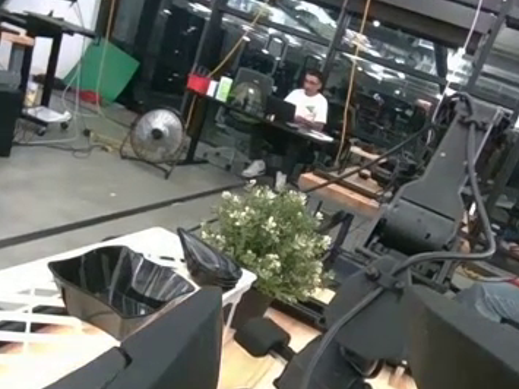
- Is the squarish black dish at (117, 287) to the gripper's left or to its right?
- Confirmed: left.
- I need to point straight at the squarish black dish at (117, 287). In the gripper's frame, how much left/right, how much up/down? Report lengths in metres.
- Move the gripper 0.137m to the left and 0.121m down.
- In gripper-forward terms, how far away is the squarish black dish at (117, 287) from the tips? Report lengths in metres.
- 0.250m or so.
